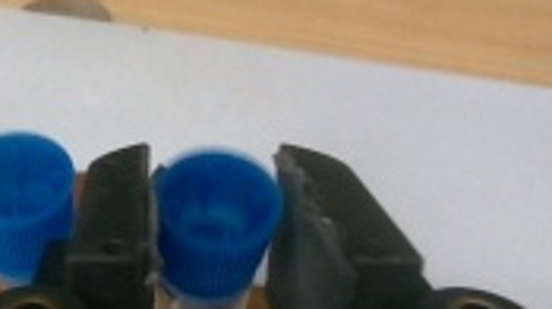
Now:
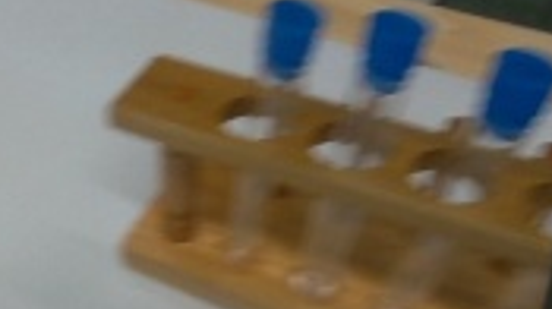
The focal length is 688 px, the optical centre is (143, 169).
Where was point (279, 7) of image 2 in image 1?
out of view
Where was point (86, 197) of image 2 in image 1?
out of view
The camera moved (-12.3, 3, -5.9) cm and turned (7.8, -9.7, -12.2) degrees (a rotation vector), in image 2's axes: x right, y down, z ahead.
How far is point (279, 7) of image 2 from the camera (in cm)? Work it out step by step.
In image 1: out of view, so can't triangulate
Estimated depth: about 18.7 cm
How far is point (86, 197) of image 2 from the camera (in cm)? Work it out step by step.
In image 1: out of view, so can't triangulate
Estimated depth: about 31.3 cm
